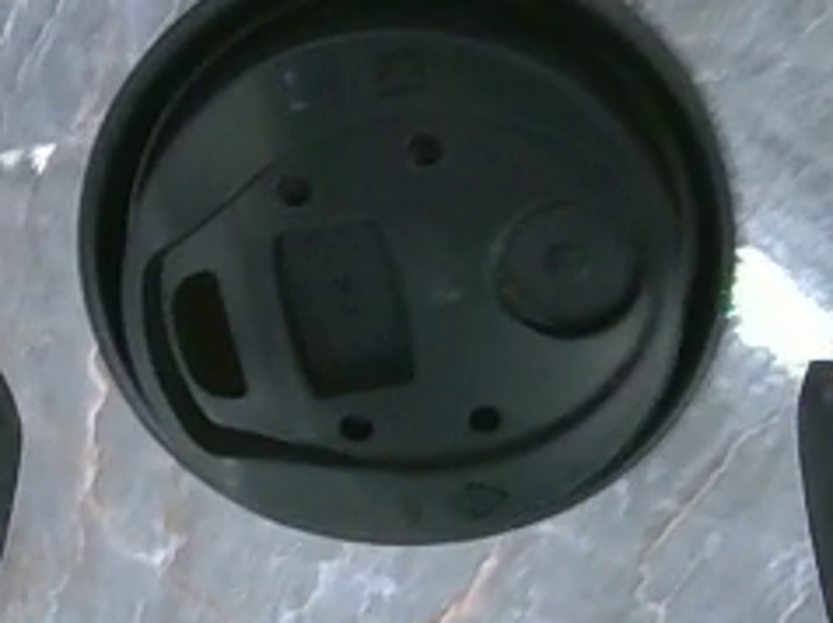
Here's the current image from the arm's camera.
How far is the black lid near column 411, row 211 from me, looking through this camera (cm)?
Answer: ~17.0 centimetres
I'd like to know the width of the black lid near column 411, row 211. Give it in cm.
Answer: ~8.2 centimetres
